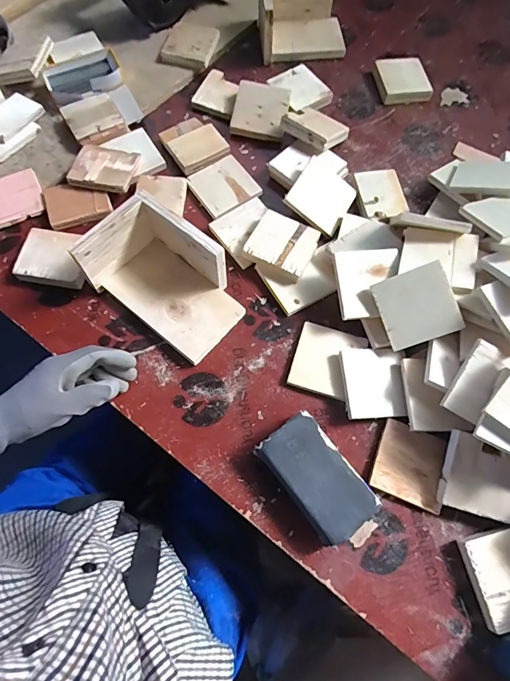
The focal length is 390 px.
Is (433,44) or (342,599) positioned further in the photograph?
(433,44)

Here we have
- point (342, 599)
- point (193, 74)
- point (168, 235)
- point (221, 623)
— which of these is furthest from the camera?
point (193, 74)

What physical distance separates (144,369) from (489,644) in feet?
1.61

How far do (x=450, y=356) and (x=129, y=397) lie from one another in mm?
404

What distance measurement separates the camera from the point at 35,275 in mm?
534

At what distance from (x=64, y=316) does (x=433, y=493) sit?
519 mm

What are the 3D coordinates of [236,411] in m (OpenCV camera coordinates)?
(-0.024, 0.091, 0.502)

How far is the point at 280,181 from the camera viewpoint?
2.029 feet

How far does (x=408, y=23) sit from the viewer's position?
30.44 inches

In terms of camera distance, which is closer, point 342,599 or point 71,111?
point 342,599

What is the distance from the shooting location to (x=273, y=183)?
0.64 metres

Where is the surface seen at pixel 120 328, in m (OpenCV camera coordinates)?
(-0.181, -0.016, 0.532)

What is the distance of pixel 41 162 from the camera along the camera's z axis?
0.62 meters

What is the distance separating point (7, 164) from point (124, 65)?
280mm

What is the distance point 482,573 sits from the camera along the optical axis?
431 millimetres

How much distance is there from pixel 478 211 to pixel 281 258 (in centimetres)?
27.9

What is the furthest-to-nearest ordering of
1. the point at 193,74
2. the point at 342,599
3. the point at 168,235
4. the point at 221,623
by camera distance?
the point at 193,74, the point at 168,235, the point at 221,623, the point at 342,599

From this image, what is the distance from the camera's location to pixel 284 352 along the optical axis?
532 mm

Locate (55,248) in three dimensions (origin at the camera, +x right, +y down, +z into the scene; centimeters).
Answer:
(-27.2, -12.5, 54.0)

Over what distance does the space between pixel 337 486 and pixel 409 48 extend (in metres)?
0.80

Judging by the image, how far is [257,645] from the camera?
2.839 feet

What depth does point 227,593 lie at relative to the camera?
1.671ft

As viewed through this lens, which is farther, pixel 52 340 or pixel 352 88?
pixel 352 88
